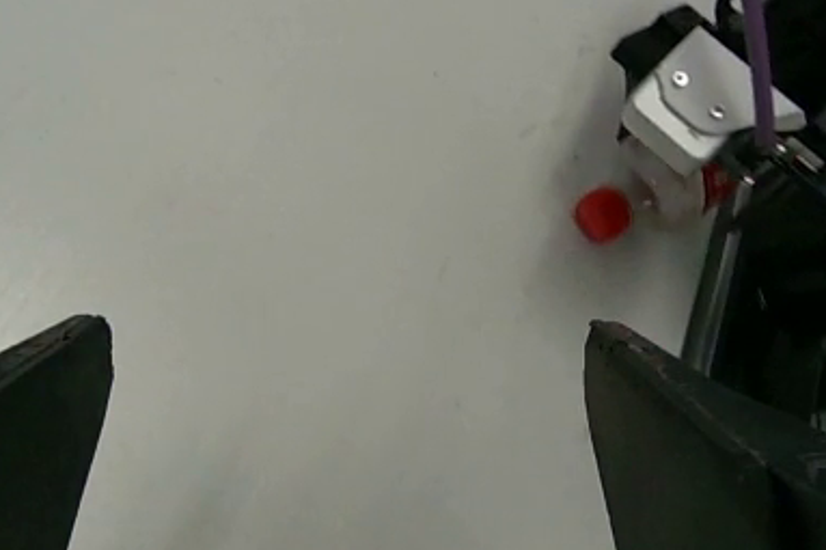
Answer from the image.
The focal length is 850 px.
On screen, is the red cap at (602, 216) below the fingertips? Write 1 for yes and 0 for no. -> 0
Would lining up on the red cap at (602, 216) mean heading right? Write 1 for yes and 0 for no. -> 1
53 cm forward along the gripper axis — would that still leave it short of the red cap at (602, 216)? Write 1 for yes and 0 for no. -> 0
